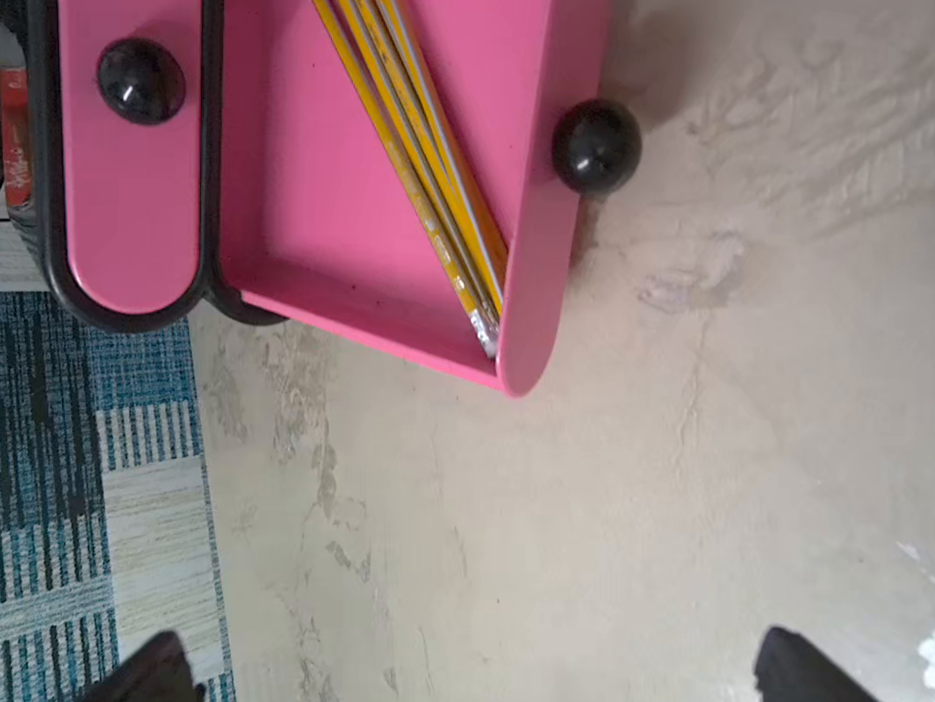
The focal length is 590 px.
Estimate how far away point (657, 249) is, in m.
0.240
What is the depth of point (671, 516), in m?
0.242
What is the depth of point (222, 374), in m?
0.661
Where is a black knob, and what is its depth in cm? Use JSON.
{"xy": [141, 78], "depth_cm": 22.8}
